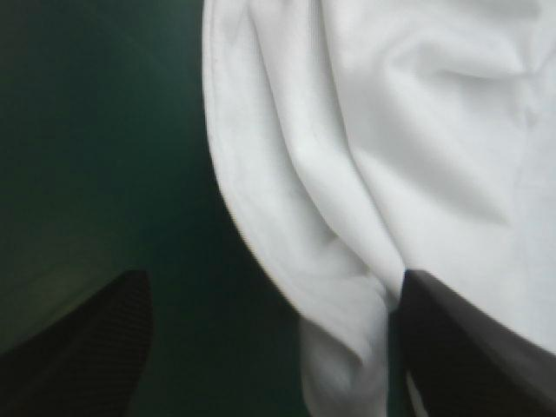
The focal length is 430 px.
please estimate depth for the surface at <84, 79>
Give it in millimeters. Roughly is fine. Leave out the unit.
151
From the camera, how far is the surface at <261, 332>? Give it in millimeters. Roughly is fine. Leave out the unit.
167
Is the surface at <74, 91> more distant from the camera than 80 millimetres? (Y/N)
Y.
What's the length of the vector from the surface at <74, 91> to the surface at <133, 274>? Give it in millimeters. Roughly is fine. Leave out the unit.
77
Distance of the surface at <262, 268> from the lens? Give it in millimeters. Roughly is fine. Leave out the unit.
163
